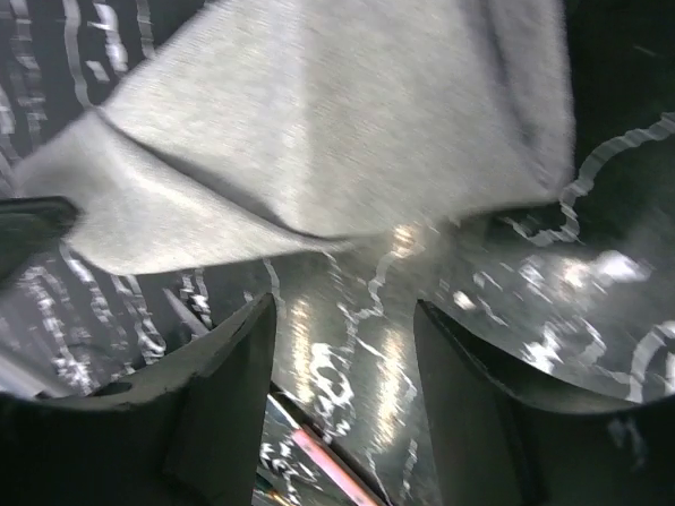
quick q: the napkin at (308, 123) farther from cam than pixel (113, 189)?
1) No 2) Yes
1)
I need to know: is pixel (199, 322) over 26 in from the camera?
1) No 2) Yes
1)
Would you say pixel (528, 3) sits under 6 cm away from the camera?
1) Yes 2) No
2)
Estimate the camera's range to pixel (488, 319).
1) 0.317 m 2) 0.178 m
2)
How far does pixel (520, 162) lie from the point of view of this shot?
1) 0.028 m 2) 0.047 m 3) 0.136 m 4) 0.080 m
3)
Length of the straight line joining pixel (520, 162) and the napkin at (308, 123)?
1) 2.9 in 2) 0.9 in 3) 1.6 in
1)
